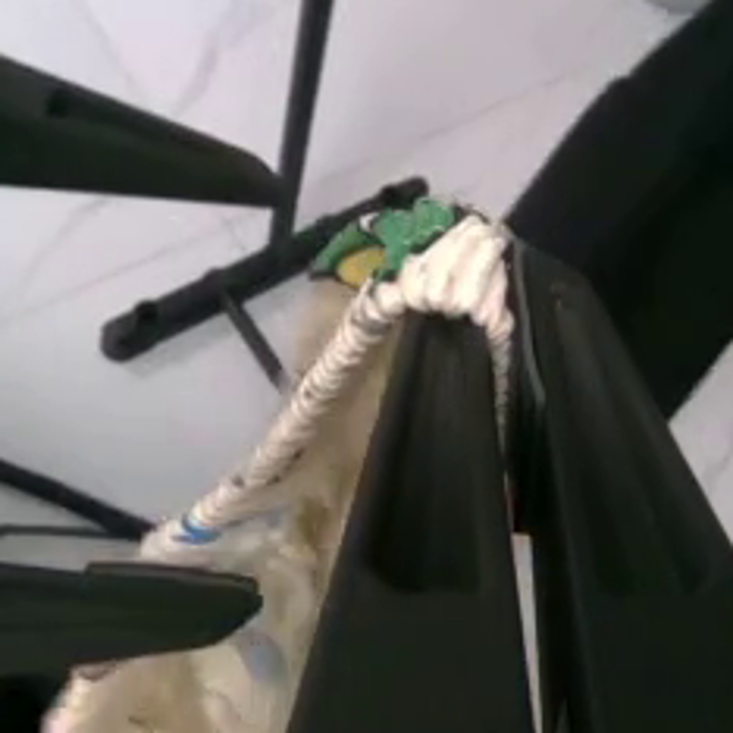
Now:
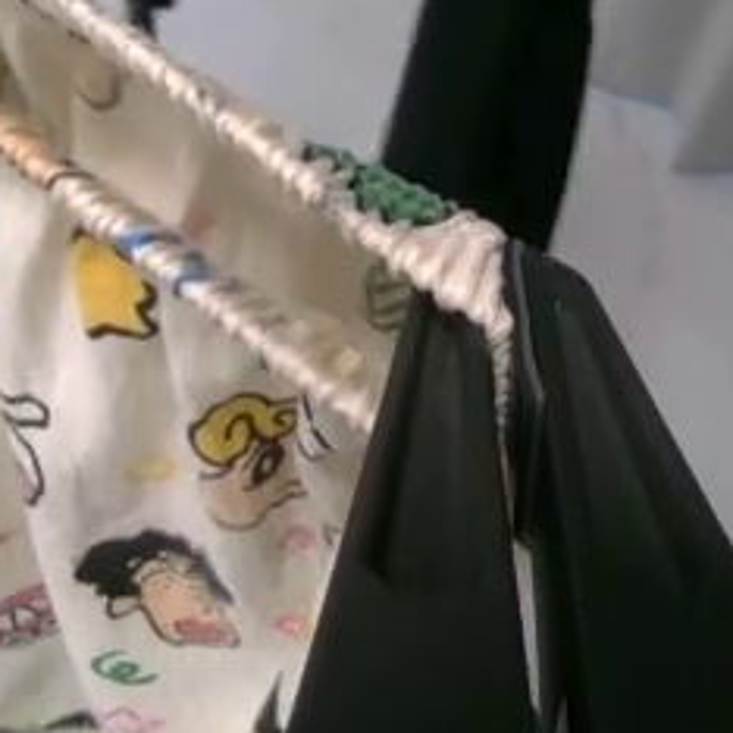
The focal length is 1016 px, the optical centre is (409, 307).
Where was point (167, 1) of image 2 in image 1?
out of view
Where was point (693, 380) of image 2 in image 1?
out of view
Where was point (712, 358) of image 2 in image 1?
out of view
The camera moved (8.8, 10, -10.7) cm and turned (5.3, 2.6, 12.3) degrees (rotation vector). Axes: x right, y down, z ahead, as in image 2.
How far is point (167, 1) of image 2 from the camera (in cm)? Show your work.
In image 1: out of view, so can't triangulate
Depth ≈ 84.9 cm
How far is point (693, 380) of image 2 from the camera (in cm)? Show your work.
In image 1: out of view, so can't triangulate
Depth ≈ 124.6 cm
